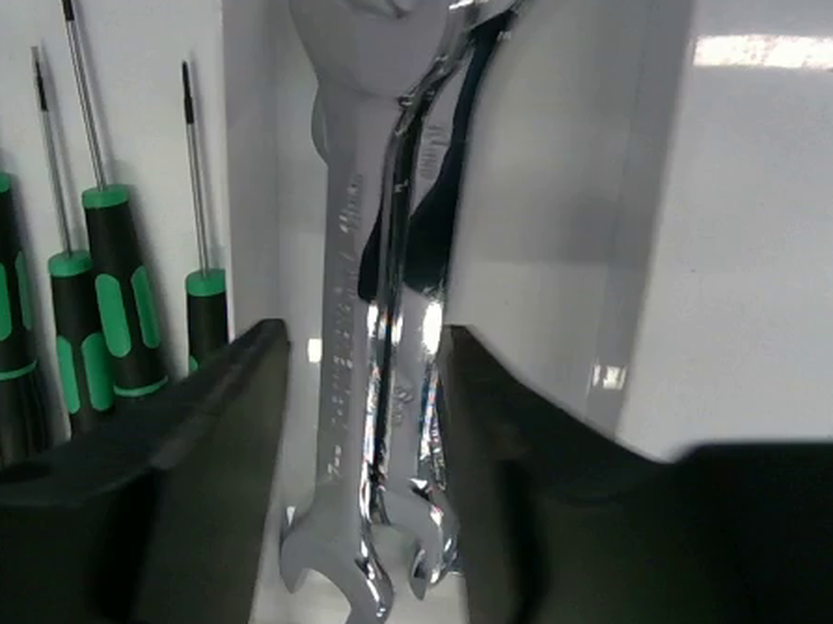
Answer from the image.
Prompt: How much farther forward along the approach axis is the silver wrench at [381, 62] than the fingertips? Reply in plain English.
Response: Measured along the approach axis, the fingertips are short of the silver wrench at [381, 62] by 4.5 cm.

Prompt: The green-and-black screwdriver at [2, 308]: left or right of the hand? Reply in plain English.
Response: Measured against the claw, the green-and-black screwdriver at [2, 308] lies left.

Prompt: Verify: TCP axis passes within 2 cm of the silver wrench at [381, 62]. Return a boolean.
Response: False

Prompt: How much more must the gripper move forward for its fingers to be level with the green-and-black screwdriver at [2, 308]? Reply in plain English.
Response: Along the gripper's pointing direction, the green-and-black screwdriver at [2, 308] lies ahead of the fingertips by 2.0 cm.

